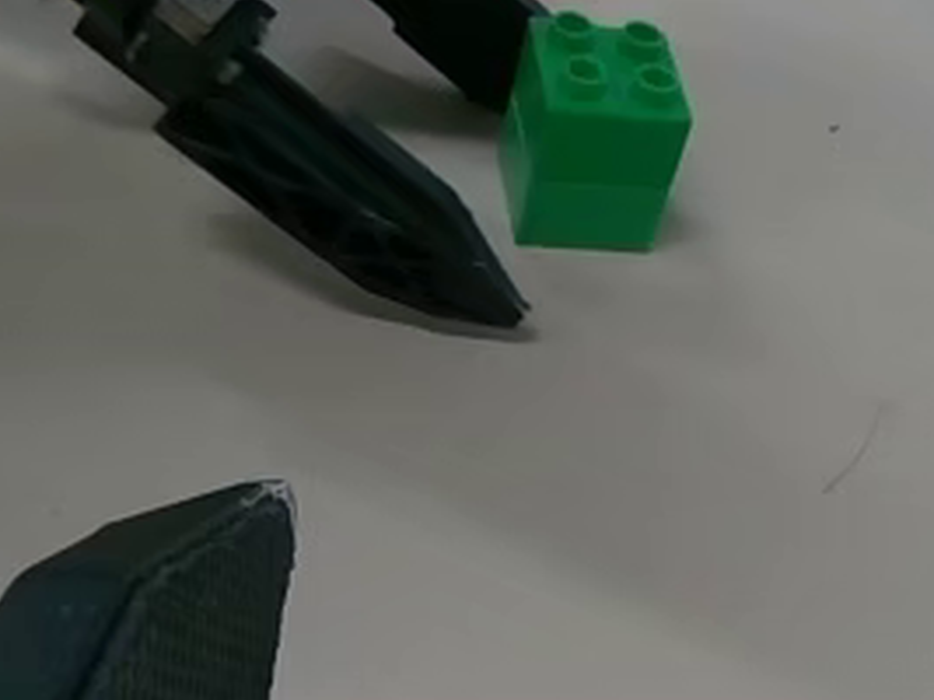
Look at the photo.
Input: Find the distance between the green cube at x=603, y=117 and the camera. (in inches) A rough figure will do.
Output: 11
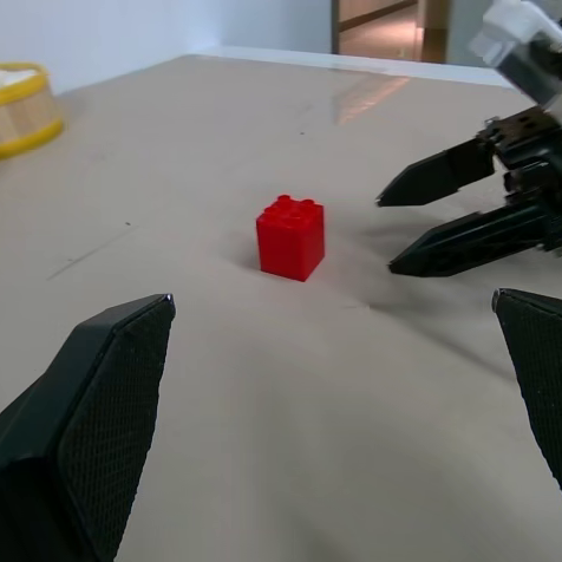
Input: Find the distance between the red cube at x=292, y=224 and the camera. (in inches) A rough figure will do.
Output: 10
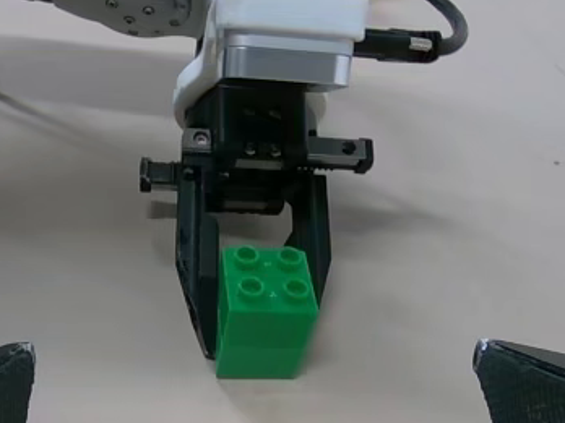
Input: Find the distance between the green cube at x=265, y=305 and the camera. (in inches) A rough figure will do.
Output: 8
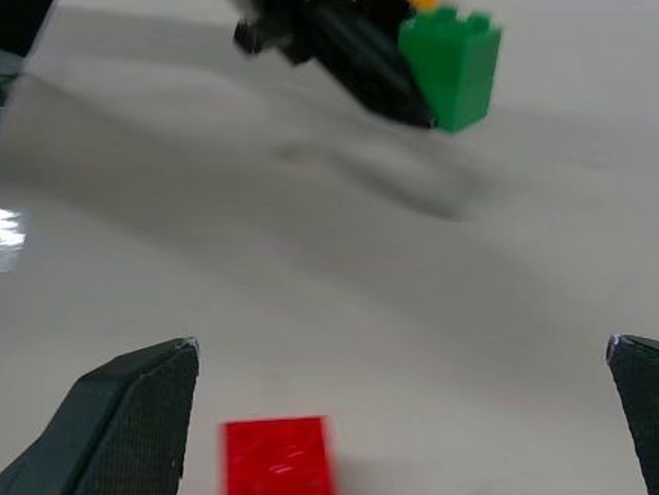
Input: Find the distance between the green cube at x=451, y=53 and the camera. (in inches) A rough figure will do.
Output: 10
